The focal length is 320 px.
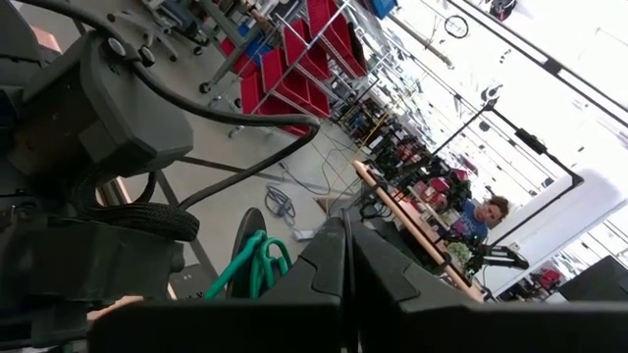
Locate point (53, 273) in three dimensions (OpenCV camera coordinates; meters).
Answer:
(-0.122, 0.044, 0.147)

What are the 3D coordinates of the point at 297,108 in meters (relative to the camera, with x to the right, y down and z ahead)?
(-0.185, -0.734, 3.325)

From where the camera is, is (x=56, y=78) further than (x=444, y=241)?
No

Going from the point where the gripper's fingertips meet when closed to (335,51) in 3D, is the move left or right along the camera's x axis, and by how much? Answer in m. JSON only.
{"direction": "right", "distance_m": 0.175}

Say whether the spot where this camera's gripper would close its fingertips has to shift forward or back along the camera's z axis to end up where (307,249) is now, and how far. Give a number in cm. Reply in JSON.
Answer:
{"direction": "back", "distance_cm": 3.0}

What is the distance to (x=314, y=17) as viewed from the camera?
2.757 m

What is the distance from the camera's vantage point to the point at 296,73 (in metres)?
3.057

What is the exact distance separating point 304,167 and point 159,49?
6.603 feet

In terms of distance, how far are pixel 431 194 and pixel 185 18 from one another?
3.023m

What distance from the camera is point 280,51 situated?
2.943m

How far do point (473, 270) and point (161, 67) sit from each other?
10.295 feet

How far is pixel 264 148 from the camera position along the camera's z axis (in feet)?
11.219

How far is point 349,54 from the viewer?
10.284ft

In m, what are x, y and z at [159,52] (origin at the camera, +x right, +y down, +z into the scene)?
(-1.572, -1.270, 3.170)

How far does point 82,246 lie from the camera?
0.147 meters

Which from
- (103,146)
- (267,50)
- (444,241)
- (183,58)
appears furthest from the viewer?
(183,58)

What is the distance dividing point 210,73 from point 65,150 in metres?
4.029

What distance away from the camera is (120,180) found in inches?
18.58

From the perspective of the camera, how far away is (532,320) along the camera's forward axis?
0.116 feet

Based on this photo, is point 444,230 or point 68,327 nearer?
point 68,327

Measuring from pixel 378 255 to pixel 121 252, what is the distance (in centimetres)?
13.7

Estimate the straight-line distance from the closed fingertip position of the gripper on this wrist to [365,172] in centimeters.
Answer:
218.5

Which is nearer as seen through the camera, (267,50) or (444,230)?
(444,230)

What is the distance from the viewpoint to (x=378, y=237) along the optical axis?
0.294 ft

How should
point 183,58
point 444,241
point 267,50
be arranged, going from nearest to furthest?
point 444,241
point 267,50
point 183,58

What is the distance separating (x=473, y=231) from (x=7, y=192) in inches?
97.78

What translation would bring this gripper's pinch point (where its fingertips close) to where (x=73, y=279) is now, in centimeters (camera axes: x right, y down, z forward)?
(-12.1, 2.8, 3.4)
